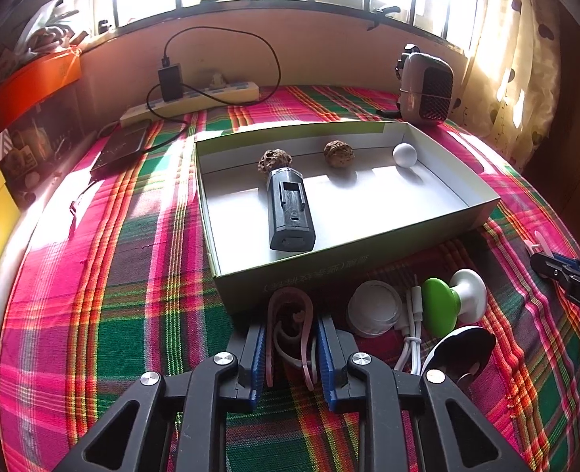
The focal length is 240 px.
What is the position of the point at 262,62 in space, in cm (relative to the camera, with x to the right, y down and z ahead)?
(-5.9, -37.8, 43.3)

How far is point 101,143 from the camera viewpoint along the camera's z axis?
1.004ft

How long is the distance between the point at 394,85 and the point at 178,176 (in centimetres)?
60.9

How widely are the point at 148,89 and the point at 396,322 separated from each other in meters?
0.581

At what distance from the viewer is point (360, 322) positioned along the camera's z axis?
0.109 metres

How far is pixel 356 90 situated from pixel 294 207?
0.507m

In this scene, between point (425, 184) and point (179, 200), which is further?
point (425, 184)

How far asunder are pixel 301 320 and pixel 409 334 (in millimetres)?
61

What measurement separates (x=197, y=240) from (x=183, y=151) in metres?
0.148

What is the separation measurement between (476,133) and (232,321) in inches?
34.63

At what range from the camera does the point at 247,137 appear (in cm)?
20.5

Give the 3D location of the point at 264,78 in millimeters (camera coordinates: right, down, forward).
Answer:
(-57, -352, 463)

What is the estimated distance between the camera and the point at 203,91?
37.3 cm

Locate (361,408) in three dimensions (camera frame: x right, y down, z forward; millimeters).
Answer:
(22, 51, 58)

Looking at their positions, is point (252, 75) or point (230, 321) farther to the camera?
point (252, 75)

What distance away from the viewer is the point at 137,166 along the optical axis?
23.4cm

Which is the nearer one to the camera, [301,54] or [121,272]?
[121,272]

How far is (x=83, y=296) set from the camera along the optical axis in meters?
0.125

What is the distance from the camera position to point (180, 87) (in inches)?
13.68

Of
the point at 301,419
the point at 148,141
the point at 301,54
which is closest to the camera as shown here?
the point at 301,419

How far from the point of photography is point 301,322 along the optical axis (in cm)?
10.8

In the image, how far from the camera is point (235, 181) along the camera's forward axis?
0.672 feet

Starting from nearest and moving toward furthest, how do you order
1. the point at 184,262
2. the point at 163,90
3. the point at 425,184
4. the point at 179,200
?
the point at 184,262 < the point at 179,200 < the point at 425,184 < the point at 163,90
